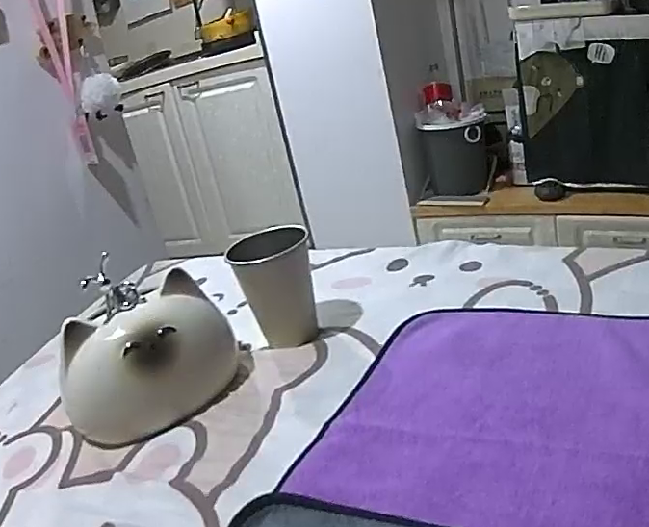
[request] From where this photo was taken, how far away is the point at (104,359)?
[reply] 2.0 ft
[request] Find the depth of the point at (251,187).
[reply] 9.3 ft
[request] Estimate depth: the point at (432,101).
[reply] 8.2 ft
[request] What's the as-the-crow-flies distance from the point at (432,101) to the point at (405,210)?
[reply] 1.3 ft
[request] distance the point at (520,406) and the point at (104,359)
[reply] 1.2 ft
[request] How do the point at (428,316) and the point at (520,406) compare, which is closer to the camera?
[reply] the point at (520,406)
[request] I need the actual distance from the point at (251,187) to the point at (428,316), not the on-screen one.
[reply] 7.3 ft
[request] From this vantage point, how far off is the point at (602,174)?
[reply] 7.3 ft
